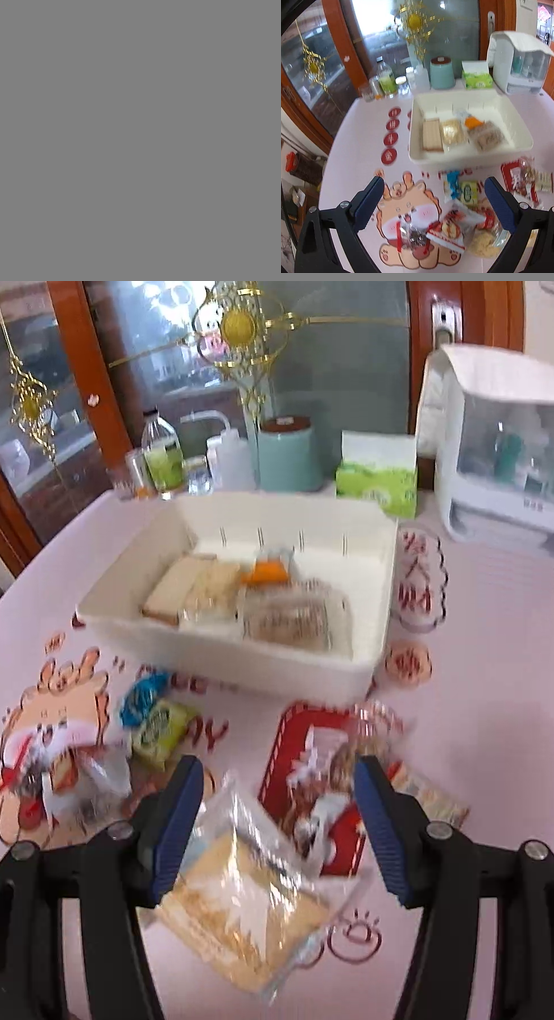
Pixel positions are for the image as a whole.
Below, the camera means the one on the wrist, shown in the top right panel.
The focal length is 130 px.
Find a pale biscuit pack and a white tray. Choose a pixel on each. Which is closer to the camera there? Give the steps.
Pale biscuit pack: pixel (452, 132), depth ≈ 37.9 cm
White tray: pixel (520, 137), depth ≈ 31.4 cm
Depths: 31.4 < 37.9
Answer: white tray
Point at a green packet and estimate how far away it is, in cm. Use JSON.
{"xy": [468, 192], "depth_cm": 28.5}
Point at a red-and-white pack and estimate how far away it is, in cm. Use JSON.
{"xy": [455, 227], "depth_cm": 20.8}
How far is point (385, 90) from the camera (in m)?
0.543
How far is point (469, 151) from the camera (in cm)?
36.1
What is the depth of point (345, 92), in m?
1.364
